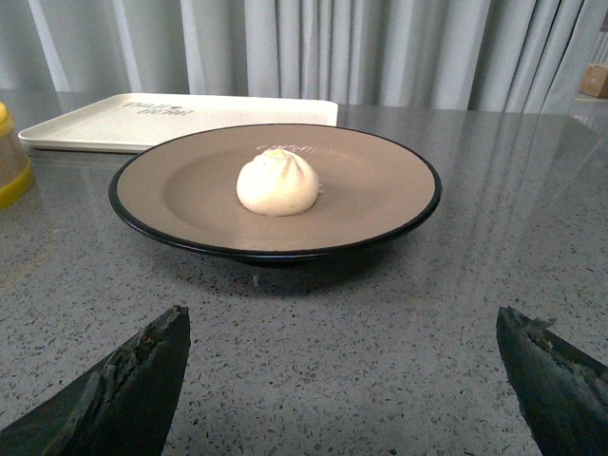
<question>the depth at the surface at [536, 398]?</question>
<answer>8.4 cm</answer>
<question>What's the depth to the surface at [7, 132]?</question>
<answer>32.6 cm</answer>
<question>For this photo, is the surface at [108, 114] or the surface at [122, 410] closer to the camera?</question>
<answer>the surface at [122, 410]</answer>
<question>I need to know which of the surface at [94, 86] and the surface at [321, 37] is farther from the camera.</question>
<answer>the surface at [94, 86]</answer>
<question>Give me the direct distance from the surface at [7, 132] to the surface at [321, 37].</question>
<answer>48.0 cm</answer>
